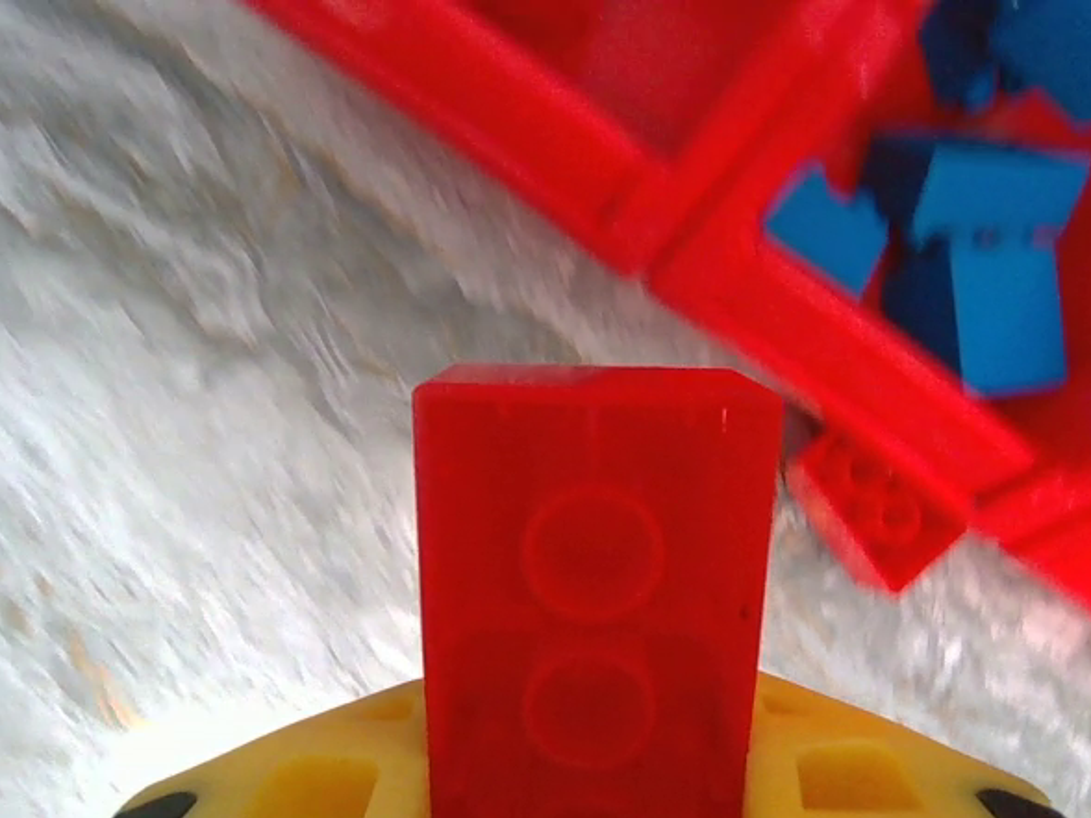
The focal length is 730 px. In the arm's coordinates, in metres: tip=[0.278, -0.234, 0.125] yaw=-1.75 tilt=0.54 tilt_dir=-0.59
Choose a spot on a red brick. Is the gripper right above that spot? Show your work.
Red brick: pixel (597, 611)
Where the gripper would land: (578, 718)
Gap right in the image ~ -0.006 m (measured in the arm's xy plane; from this camera angle, the point appears right of the landing spot)
Gap up in the image ~ 0.020 m
Image right, in the arm's axes = (cos(yaw), sin(yaw)) = (cos(-1.75), sin(-1.75)) = (-0.178, -0.984)
Image up, in the arm's axes = (-sin(yaw), cos(yaw)) = (0.984, -0.178)
Move = gap right * image right + gap up * image up = -0.006 * (-0.178, -0.984) + 0.020 * (0.984, -0.178) = (0.021, 0.002) m
Target = tip + move = (0.278, -0.234) + (0.021, 0.002) = (0.299, -0.232) m
Length of the move = sqrt(0.021**2 + 0.002**2) = 0.021 m
Lined up (within 0.02 m)? 0.021 >= 0.02, so no
